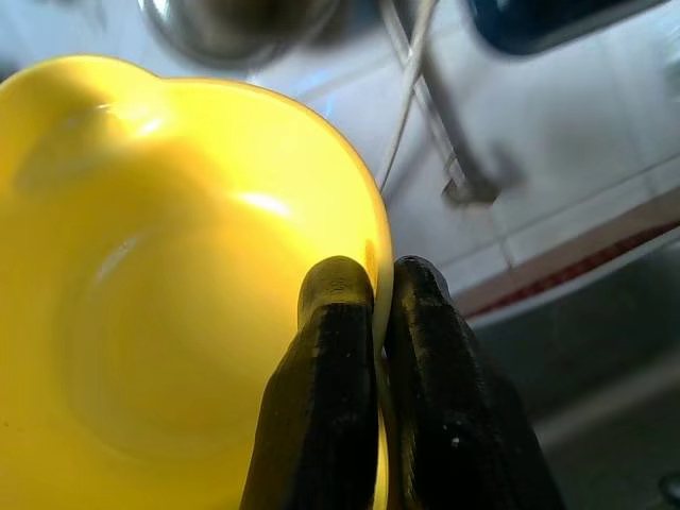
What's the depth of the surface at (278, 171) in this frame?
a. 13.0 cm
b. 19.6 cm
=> a.
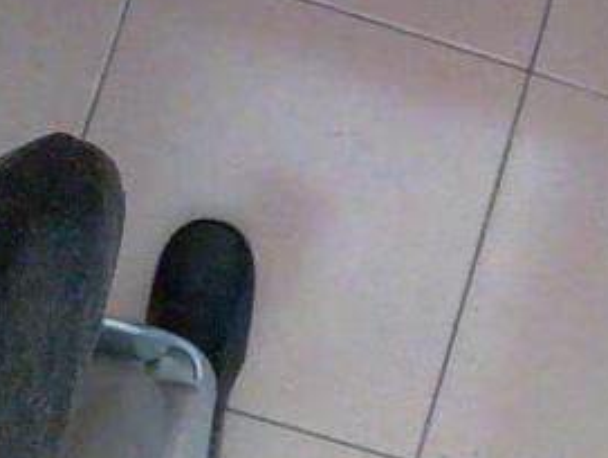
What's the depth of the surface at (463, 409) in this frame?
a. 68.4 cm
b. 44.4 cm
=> a.
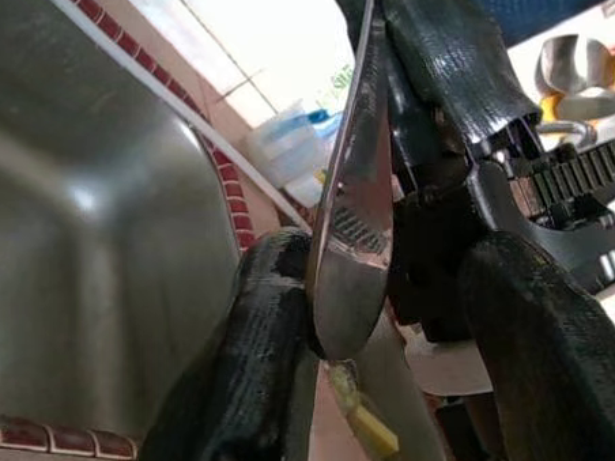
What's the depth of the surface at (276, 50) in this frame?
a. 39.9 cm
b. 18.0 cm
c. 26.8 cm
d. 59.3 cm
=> d.
